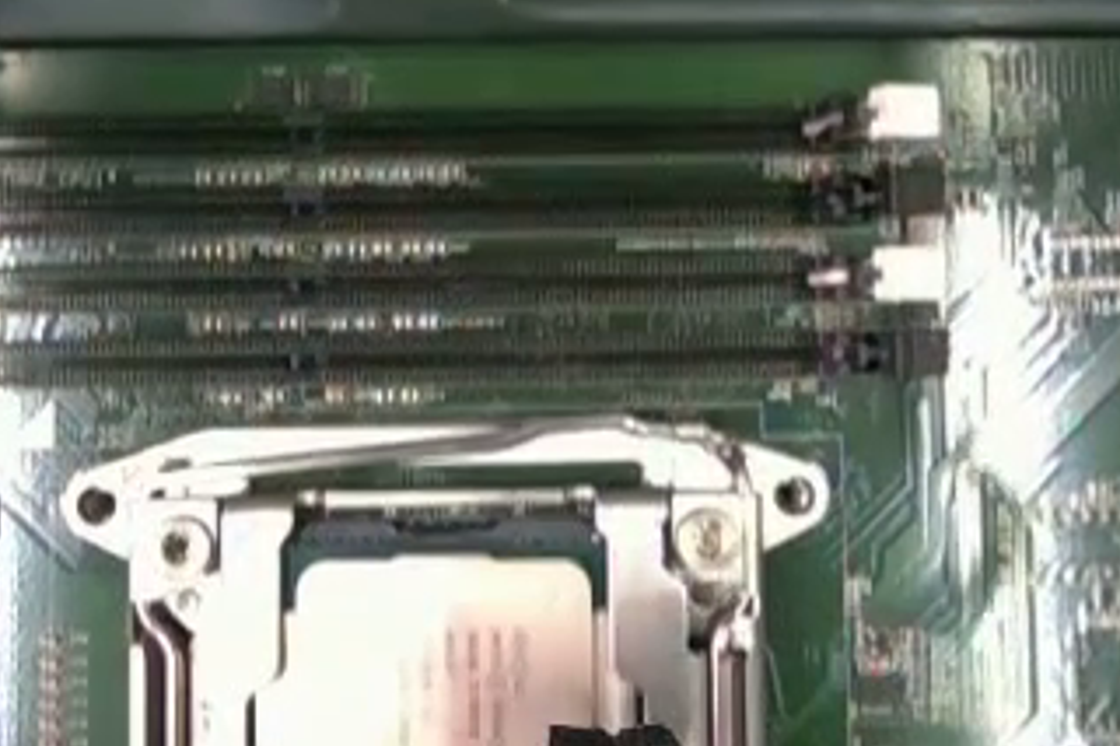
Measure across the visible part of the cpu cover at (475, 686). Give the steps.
Physical span ≈ 8.3 cm
Endpoints: (127, 697), (764, 678)
Apparent span = √((764 - 127)² + (697 - 678)²) = 637 px
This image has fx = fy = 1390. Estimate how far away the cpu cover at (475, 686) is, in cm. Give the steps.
Distance from the camera = focal length × physical span / apparent span = 1390 × 8.3 / 637 = 18.1 cm
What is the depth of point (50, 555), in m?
0.187
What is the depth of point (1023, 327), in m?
0.191
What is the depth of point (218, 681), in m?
0.179
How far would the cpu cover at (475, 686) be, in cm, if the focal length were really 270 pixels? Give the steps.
Distance from the camera = focal length × physical span / apparent span = 270 × 8.3 / 637 = 3.5 cm
